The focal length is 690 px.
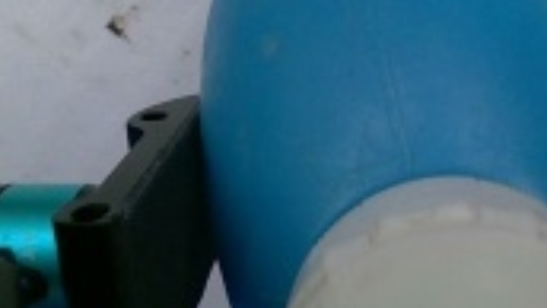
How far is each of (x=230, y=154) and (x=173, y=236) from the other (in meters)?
0.013

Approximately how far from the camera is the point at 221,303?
0.267 m

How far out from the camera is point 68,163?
262 millimetres

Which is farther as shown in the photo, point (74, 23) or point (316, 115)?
point (74, 23)

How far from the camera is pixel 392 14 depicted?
3.41 inches

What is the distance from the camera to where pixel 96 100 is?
25.5cm

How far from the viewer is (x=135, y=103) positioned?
25.3 centimetres

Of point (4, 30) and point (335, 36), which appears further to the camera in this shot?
point (4, 30)

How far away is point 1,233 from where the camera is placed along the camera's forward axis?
8.6cm

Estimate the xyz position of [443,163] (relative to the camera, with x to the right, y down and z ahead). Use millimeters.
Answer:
(20, 1, 78)

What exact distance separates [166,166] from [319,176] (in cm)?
2.0

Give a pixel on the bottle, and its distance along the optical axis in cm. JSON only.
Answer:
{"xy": [418, 80], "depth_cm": 8.2}

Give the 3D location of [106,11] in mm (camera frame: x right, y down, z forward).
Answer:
(-56, -50, 246)

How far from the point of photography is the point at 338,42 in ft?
0.286

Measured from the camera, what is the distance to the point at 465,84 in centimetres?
8.1
